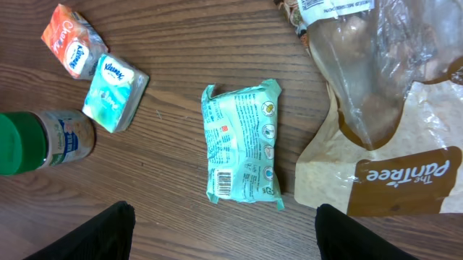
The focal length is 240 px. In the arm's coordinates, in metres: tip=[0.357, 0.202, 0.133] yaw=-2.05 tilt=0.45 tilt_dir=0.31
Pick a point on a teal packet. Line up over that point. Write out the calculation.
Teal packet: at (240, 118)
Spot straight below the gripper: (272, 156)
Error right in the image ≈ -0.028 m
Error up in the image ≈ 0.032 m
Image right, in the arm's axes = (cos(yaw), sin(yaw)) = (cos(-2.05), sin(-2.05)) = (-0.461, -0.887)
Image up, in the arm's axes = (-sin(yaw), cos(yaw)) = (0.887, -0.461)
Move = error right × image right + error up × image up = -0.028 × (-0.461, -0.887) + 0.032 × (0.887, -0.461) = (0.041, 0.010) m
Target = tip + move = (0.357, 0.202) + (0.041, 0.010) = (0.398, 0.212) m
Length of the move = √(0.041² + 0.010²) = 0.042 m
Lined up before moving (within 0.02 m)? 0.042 ≥ 0.02, so no
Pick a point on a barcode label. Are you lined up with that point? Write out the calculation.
Barcode label: at (224, 175)
Spot straight below the gripper: (272, 156)
Error right in the image ≈ -0.047 m
Error up in the image ≈ -0.025 m
Image right, in the arm's axes = (cos(yaw), sin(yaw)) = (cos(-2.05), sin(-2.05)) = (-0.461, -0.887)
Image up, in the arm's axes = (-sin(yaw), cos(yaw)) = (0.887, -0.461)
Move = error right × image right + error up × image up = -0.047 × (-0.461, -0.887) + (-0.025) × (0.887, -0.461) = (-0.001, 0.053) m
Target = tip + move = (0.357, 0.202) + (-0.001, 0.053) = (0.356, 0.255) m
Length of the move = √((-0.001)² + 0.053²) = 0.053 m
Lined up (within 0.02 m)? 0.053 ≥ 0.02, so no
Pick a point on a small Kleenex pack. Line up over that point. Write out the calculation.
Small Kleenex pack: at (119, 82)
Spot straight below the gripper: (272, 156)
Error right in the image ≈ -0.164 m
Error up in the image ≈ 0.066 m
Image right, in the arm's axes = (cos(yaw), sin(yaw)) = (cos(-2.05), sin(-2.05)) = (-0.461, -0.887)
Image up, in the arm's axes = (-sin(yaw), cos(yaw)) = (0.887, -0.461)
Move = error right × image right + error up × image up = -0.164 × (-0.461, -0.887) + 0.066 × (0.887, -0.461) = (0.134, 0.115) m
Target = tip + move = (0.357, 0.202) + (0.134, 0.115) = (0.491, 0.317) m
Length of the move = √(0.134² + 0.115²) = 0.177 m
Lined up before moving (within 0.02 m)? 0.177 ≥ 0.02, so no
